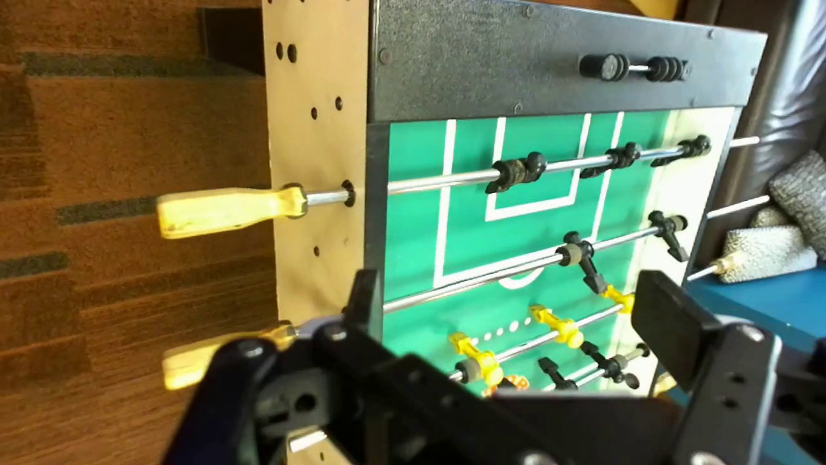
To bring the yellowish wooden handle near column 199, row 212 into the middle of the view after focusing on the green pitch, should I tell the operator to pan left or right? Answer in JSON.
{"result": "left"}
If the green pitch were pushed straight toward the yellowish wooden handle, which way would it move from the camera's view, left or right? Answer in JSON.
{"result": "left"}
